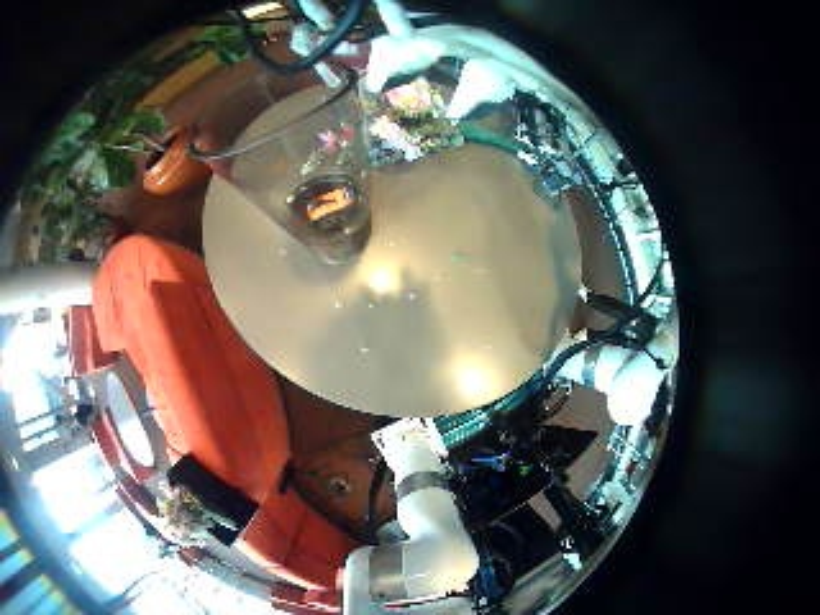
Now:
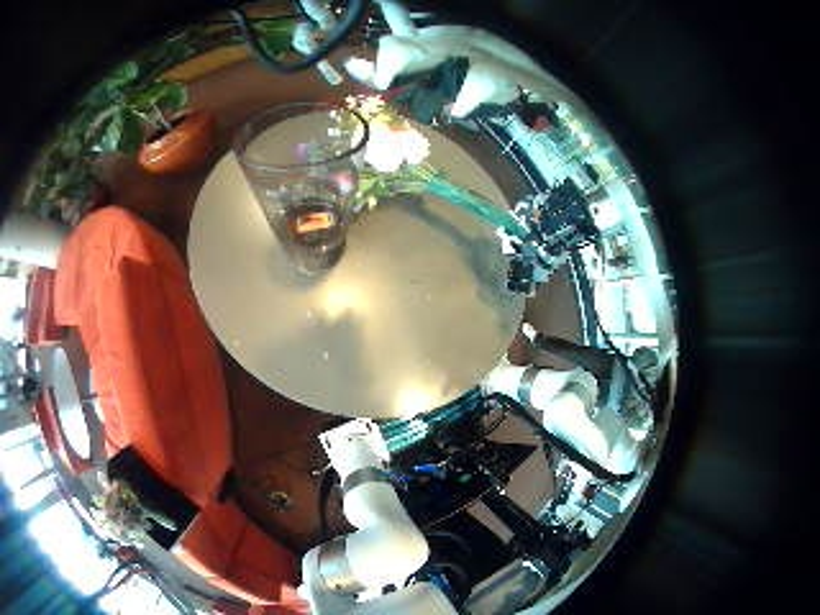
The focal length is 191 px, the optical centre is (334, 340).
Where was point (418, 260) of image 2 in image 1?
[460, 225]
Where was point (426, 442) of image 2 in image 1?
[486, 432]
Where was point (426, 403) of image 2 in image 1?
[487, 393]
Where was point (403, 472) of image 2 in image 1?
[462, 466]
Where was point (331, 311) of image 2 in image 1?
[367, 298]
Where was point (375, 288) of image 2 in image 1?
[415, 267]
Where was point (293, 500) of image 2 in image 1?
[351, 487]
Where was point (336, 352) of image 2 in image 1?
[381, 347]
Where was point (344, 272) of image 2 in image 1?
[375, 255]
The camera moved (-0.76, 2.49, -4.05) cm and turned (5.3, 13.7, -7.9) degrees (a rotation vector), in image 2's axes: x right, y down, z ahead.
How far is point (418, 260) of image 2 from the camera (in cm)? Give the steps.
In image 1: (460, 225)
Lens distortion: too large to triangulate
Depth by eye ~ 36.5 cm
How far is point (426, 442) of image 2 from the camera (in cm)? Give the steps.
In image 1: (486, 432)
Lens distortion: too large to triangulate
Depth by eye ~ 45.0 cm
